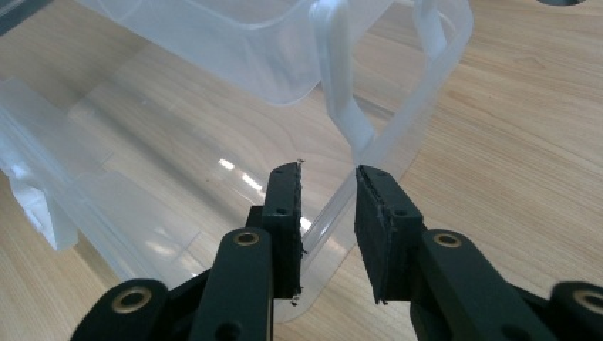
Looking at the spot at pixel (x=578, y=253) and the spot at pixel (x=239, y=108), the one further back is the spot at pixel (x=239, y=108).
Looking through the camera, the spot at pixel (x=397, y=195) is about 8.3 cm away.
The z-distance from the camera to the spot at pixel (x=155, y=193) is 24.2 cm.
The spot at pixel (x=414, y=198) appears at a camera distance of 20.7 cm.
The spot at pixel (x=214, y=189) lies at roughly 23.5 cm from the camera.
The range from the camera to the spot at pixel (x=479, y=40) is 26.5 cm.
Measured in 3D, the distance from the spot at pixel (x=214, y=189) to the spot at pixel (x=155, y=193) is 4.9 cm.
